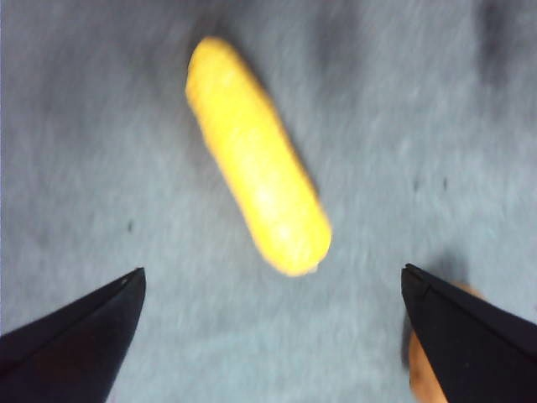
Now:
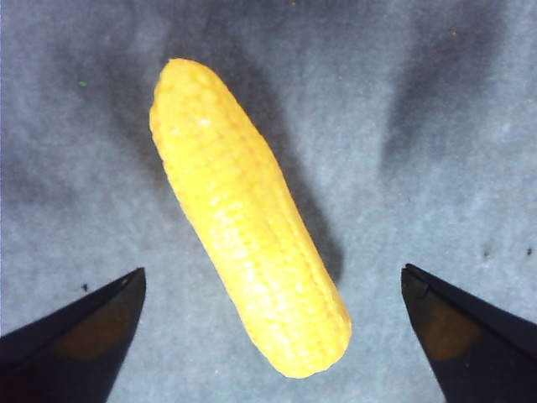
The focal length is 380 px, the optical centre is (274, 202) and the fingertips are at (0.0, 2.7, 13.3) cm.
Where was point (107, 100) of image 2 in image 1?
[149, 78]
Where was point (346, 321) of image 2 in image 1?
[327, 226]
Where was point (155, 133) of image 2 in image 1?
[192, 92]
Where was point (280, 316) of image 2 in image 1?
[284, 218]
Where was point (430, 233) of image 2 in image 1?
[376, 173]
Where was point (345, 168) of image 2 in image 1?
[313, 123]
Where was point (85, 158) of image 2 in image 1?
[133, 119]
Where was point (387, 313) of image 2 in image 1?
[353, 236]
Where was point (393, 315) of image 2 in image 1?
[358, 239]
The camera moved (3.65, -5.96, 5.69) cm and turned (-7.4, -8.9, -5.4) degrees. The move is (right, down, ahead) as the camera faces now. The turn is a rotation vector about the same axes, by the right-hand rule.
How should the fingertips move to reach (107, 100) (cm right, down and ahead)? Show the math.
Match in image 1: (149, 78)
Lens distortion: small
With the camera's turn undone = (149, 78) rotated by (7.4, 8.9, 5.4) degrees = (221, 18)
Parallax in x = 221 − 107 = 114 px
Pixels from centre = 221 − 274 = -53 px
Depth = (focal length × move right − pixels from centre × move ahead) ÷ parallax = (380 × 3.65 − (-53) × 5.69) ÷ 114 = (1387 − (-301.57)) ÷ 114 = 1688.57 ÷ 114 = 14.8 cm
Right of the camera = (x − centre x) × depth ÷ focal length = (107 − 274) × 14.8 ÷ 380 = -6.5 cm
Down from the camera = (y − centre y) × depth ÷ focal length = (100 − 202) × 14.8 ÷ 380 = -4.0 cm
From the fingertips = (right, down, depth) − fingertips = (-6.5, -4.0, 14.8) − (0.0, 2.7, 13.3) = (-6.5, -6.7, 1.5) cm
Between the fingers? no
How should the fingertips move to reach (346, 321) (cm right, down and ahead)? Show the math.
Match in image 1: (327, 226)
Lens distortion: small
With the camera's turn undone = (327, 226) rotated by (7.4, 8.9, 5.4) degrees = (389, 185)
Parallax in y = 185 − 321 = -136 px
Pixels from centre = 185 − 202 = -17 px
Depth = (focal length × move down − pixels from centre × move ahead) ÷ parallax = (380 × (-5.96) − (-17) × 5.69) ÷ (-136) = (-2264.8 − (-96.73)) ÷ (-136) = -2168.07 ÷ (-136) = 15.9 cm
Right of the camera = (x − centre x) × depth ÷ focal length = (346 − 274) × 15.9 ÷ 380 = 3.0 cm
Down from the camera = (y − centre y) × depth ÷ focal length = (321 − 202) × 15.9 ÷ 380 = 5.0 cm
From the fingertips = (right, down, depth) − fingertips = (3.0, 5.0, 15.9) − (0.0, 2.7, 13.3) = (3.0, 2.3, 2.6) cm
Between the fingers? no
